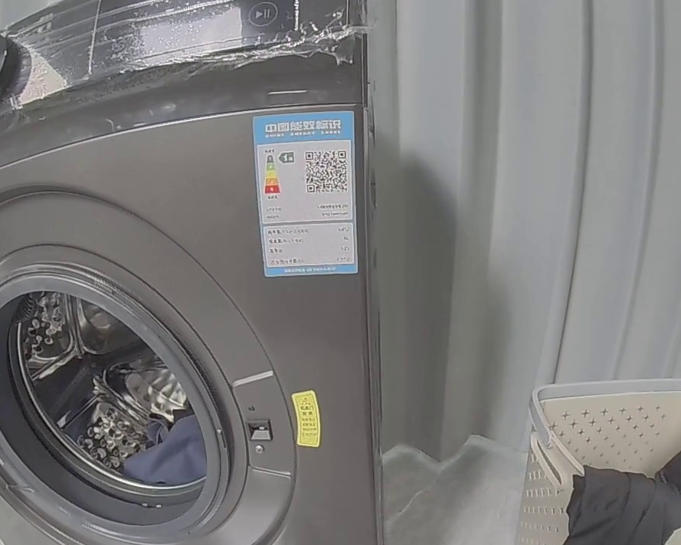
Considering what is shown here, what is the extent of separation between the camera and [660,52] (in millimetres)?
656

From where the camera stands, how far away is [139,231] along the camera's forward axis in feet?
0.975

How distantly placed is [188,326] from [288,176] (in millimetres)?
144

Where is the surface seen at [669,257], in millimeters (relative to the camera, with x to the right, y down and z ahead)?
(785, -78, 780)

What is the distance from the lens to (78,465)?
44.3 centimetres

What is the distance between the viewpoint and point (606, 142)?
2.480 ft

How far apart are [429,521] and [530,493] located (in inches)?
10.98

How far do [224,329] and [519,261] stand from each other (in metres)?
0.715

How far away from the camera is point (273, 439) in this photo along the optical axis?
1.084ft

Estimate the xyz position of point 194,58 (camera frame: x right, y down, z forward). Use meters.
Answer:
(-0.096, -0.142, 0.251)

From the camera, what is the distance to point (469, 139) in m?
0.737

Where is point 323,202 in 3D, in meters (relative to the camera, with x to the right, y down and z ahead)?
(-0.012, -0.047, 0.275)

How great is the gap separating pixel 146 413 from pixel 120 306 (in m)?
0.459

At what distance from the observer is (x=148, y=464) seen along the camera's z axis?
494 millimetres

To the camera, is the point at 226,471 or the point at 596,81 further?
the point at 596,81

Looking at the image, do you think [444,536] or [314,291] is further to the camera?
[444,536]

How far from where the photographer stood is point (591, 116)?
768 mm

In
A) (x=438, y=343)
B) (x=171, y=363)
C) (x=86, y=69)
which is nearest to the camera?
(x=86, y=69)

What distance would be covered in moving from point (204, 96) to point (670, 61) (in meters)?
1.029

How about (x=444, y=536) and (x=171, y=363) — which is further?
(x=444, y=536)

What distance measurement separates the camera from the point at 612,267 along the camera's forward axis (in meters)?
0.781

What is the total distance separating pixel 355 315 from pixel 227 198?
122mm

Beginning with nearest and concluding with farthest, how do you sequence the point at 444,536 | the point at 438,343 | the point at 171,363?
the point at 171,363, the point at 444,536, the point at 438,343
